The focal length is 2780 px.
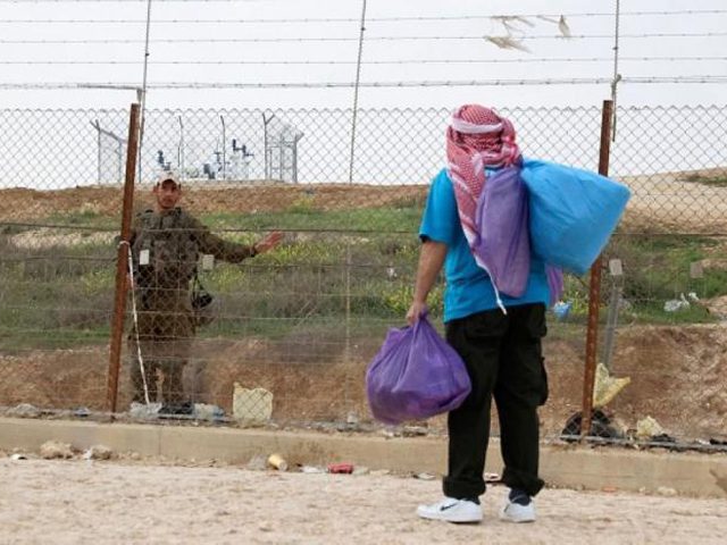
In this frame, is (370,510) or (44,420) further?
(44,420)

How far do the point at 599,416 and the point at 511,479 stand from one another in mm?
4462

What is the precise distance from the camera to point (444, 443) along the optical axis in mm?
15728

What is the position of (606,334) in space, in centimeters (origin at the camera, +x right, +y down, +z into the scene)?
(155, 40, 1779)

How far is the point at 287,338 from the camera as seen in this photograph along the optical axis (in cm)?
1822

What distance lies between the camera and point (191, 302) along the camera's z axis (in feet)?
57.0

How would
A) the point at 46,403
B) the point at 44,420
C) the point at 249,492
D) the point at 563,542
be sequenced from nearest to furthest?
the point at 563,542
the point at 249,492
the point at 44,420
the point at 46,403

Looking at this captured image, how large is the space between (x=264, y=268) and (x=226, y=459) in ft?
6.37

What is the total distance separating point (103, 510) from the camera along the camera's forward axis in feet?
39.7

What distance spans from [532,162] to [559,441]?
14.3 feet

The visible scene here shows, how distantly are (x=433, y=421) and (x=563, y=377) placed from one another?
432 cm

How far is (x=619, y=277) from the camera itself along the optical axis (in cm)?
1682

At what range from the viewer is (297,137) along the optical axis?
58.1ft

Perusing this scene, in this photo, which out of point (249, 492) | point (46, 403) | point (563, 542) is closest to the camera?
point (563, 542)

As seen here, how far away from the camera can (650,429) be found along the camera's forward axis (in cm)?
1616

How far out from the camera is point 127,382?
18042 mm

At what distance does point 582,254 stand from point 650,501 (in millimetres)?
3186

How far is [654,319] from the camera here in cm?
2151

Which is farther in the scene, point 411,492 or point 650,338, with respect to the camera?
point 650,338

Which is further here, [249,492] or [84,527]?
[249,492]

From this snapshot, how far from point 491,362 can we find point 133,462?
204 inches

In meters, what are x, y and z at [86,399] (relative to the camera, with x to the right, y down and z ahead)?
(-2.08, 0.95, 20.88)

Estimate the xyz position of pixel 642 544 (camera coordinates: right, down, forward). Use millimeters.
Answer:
(1112, 1085, 11105)
